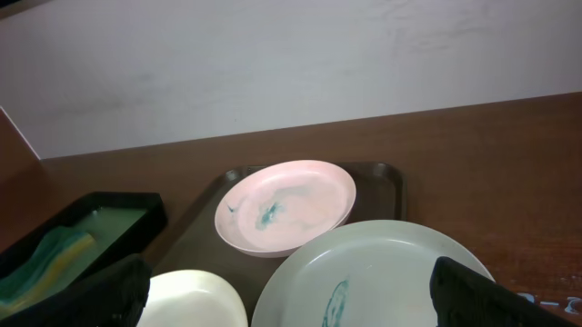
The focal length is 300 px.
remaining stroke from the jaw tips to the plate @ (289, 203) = 28.0 cm
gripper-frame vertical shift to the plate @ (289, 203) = 15.2 cm down
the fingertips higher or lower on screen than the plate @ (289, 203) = lower
